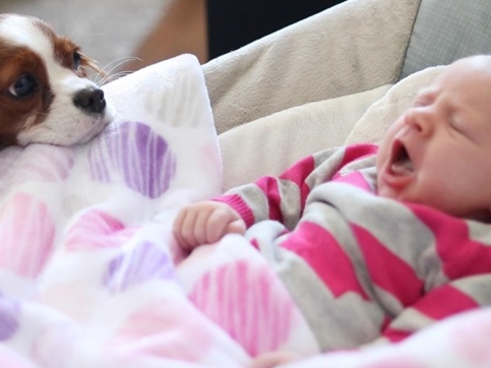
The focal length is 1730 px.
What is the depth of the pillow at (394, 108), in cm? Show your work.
Edge pixels: (344, 144), (445, 65)
Physical size ≈ 9.0 cm
Apparent size = √((445 - 344)² + (144 - 65)²) = 128 px
Distance = focal length × physical size / apparent size = 1730 × 9.0 / 128 = 121.6 cm
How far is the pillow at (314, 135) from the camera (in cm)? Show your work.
Edge pixels: (219, 143), (391, 86)
Physical size ≈ 13.0 cm
Apparent size = √((391 - 219)² + (143 - 86)²) = 181 px
Distance = focal length × physical size / apparent size = 1730 × 13.0 / 181 = 124.3 cm
